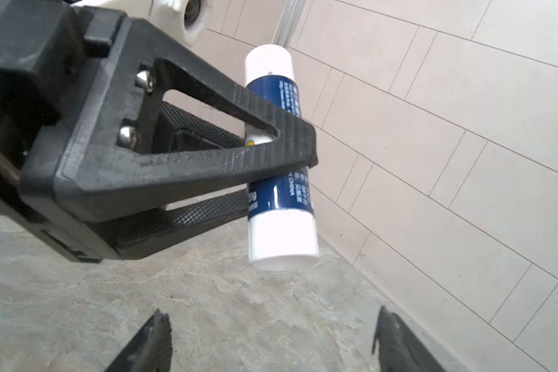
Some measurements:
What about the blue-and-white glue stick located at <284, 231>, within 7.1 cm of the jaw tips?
yep
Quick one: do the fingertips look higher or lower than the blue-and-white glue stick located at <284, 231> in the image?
lower
